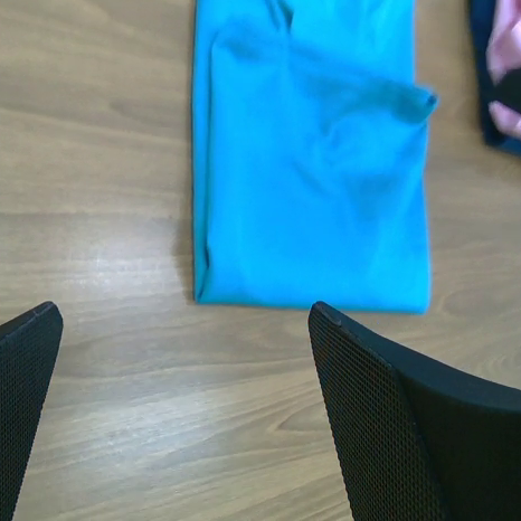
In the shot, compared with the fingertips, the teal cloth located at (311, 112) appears higher.
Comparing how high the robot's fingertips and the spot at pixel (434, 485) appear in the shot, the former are higher.
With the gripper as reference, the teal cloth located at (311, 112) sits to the right.
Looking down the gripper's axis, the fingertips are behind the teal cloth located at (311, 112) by 8 inches.
